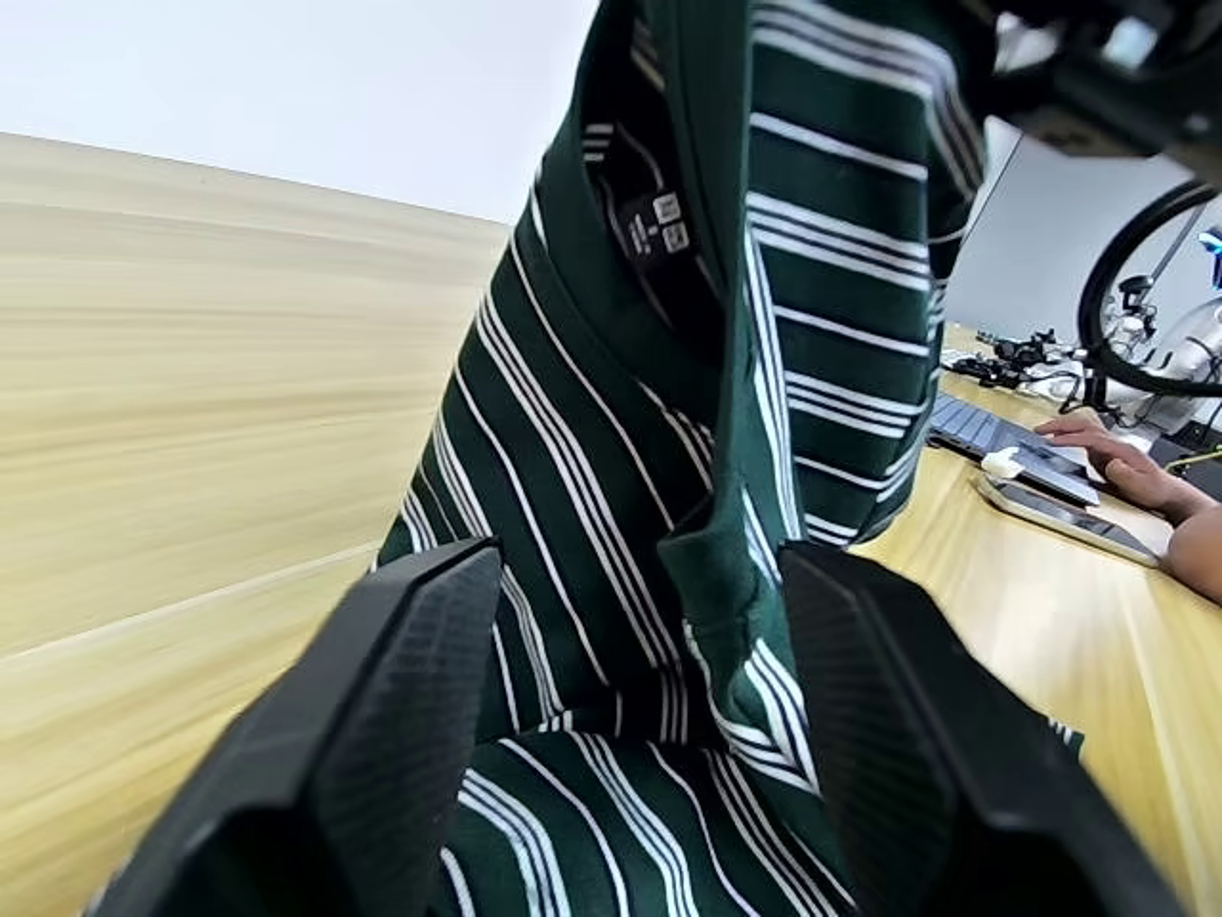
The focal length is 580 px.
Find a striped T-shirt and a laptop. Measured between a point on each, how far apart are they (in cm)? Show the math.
Striped T-shirt: pixel (715, 266), depth ≈ 12.2 cm
Laptop: pixel (965, 428), depth ≈ 67.4 cm
Difference across the image ≈ 38.2 cm
Depth difference = 67.4 - 12.2 = 55.2 cm
Distance = √(difference across the image² + depth difference²) = √(38.2² + 55.2²) = 67.1 cm
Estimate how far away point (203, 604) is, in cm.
18.3
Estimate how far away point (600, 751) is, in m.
0.156
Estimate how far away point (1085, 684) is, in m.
0.298
